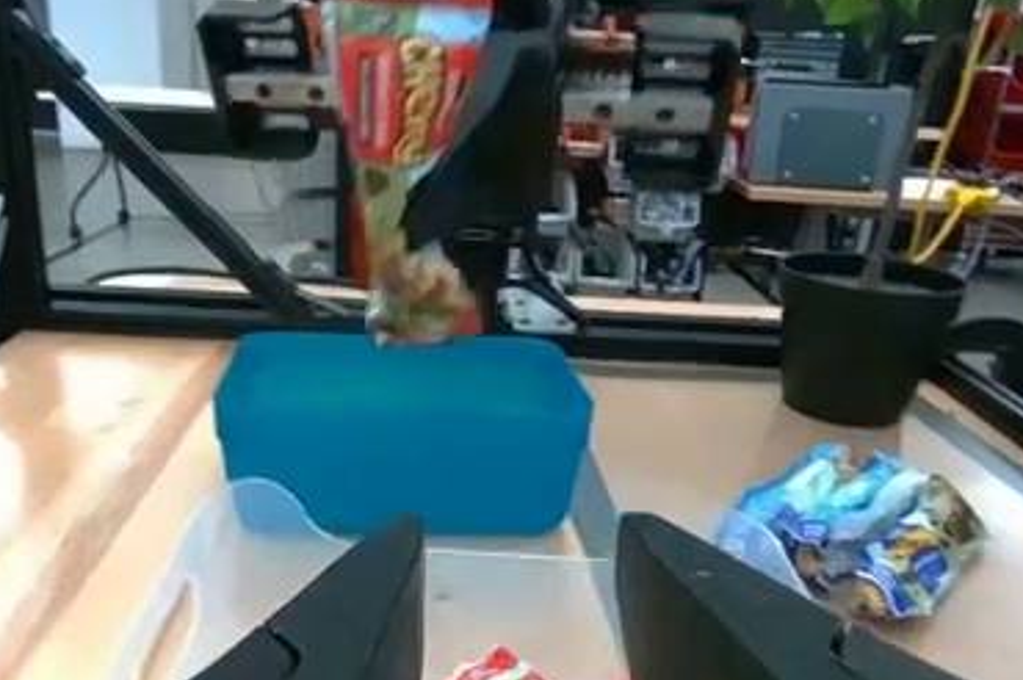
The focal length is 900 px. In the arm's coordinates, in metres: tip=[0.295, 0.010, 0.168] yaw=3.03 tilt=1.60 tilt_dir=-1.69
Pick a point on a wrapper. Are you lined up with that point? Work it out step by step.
Wrapper: at (410, 12)
Going straight down, the gripper lands: below the picture
Error right in the picture ~ -0.021 m
Error up in the picture ~ 0.150 m
Picture right, in the arm's axes = (cos(yaw), sin(yaw)) = (cos(3.03), sin(3.03)) = (-0.994, 0.111)
Picture up, in the arm's axes = (-sin(yaw), cos(yaw)) = (-0.111, -0.994)
Move = error right * picture right + error up * picture up = -0.021 * (-0.994, 0.111) + 0.150 * (-0.111, -0.994) = (0.004, -0.151) m
New position = tip + move = (0.295, 0.010) + (0.004, -0.151) = (0.299, -0.141) m
Length of the move = sqrt(0.004**2 + (-0.151)**2) = 0.151 m
Lined up (within 0.02 m)? 0.151 >= 0.02, so no
